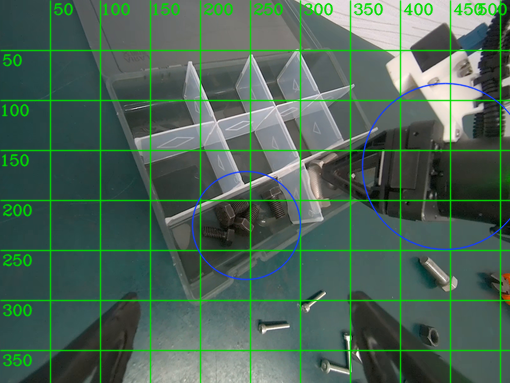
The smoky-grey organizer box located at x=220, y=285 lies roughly 8.5 cm from the fingertips.
